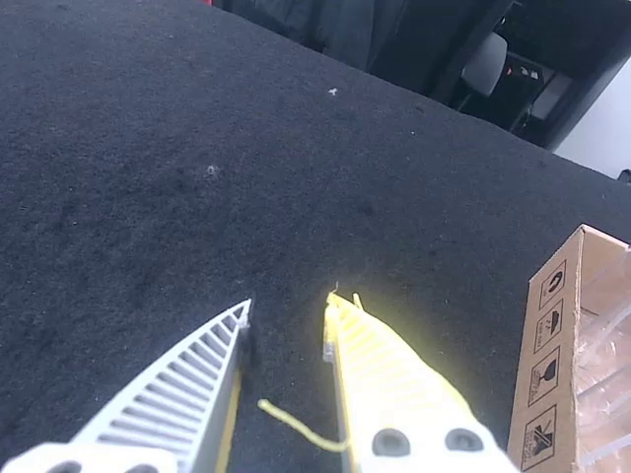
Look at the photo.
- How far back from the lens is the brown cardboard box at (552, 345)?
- 22.2 cm
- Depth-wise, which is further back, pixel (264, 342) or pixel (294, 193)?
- Pixel (294, 193)
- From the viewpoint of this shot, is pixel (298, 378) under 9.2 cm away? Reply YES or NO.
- NO
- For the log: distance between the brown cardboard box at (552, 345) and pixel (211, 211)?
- 20.1 cm
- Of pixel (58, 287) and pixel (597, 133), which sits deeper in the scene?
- Pixel (597, 133)
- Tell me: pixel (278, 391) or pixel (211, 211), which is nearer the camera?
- Pixel (278, 391)
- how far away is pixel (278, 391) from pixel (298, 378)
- 1.2 cm
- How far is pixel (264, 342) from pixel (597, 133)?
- 182.6 cm
